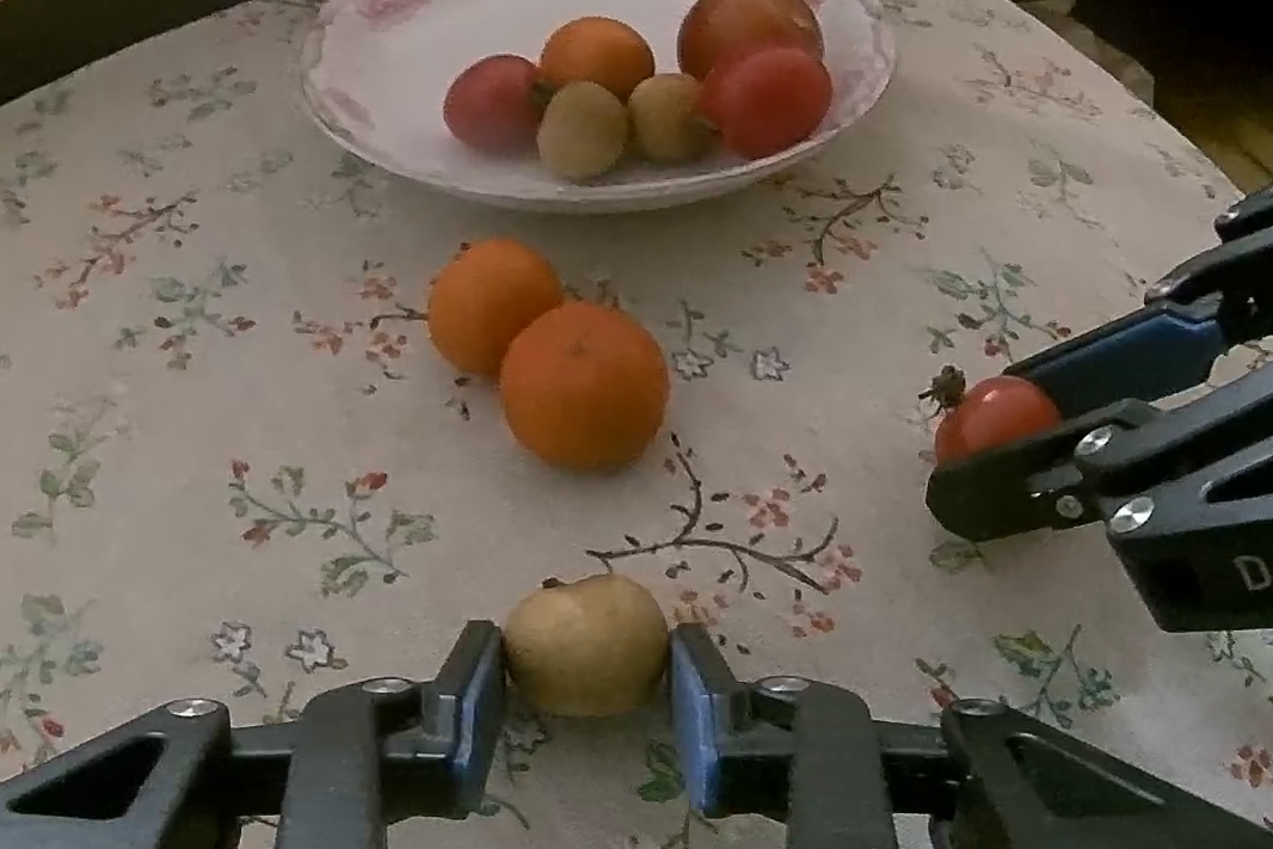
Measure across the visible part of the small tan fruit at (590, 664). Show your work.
True size ≈ 2.3 cm
Edge pixels: (578, 581), (599, 718)
Size in pixels = √((599 - 578)² + (718 - 581)²) = 139 px
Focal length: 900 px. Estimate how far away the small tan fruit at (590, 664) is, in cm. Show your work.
Depth = focal length × true size / size in pixels = 900 × 2.3 / 139 = 14.9 cm
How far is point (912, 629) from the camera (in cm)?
17.5
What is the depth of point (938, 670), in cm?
16.9
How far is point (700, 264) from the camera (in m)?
0.233
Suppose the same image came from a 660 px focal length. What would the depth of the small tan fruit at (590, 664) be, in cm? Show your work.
Depth = focal length × true size / size in pixels = 660 × 2.3 / 139 = 10.9 cm
